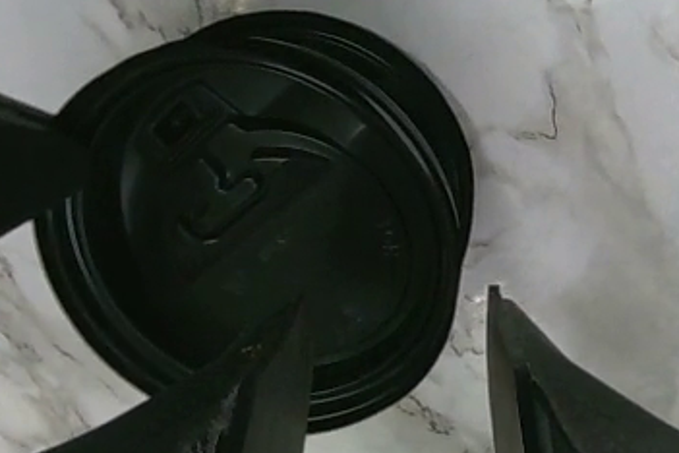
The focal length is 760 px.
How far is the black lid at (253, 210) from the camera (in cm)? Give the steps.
Physical span ~ 8.2 cm
Opposite edges: (92, 178), (463, 252)
Apparent span = sqrt((463 - 92)**2 + (252 - 178)**2) = 378 px
Distance from the camera = focal length * physical span / apparent span = 760 * 8.2 / 378 = 16.5 cm
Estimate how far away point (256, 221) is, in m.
0.163
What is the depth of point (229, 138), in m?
0.158
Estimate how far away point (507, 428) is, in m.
0.106
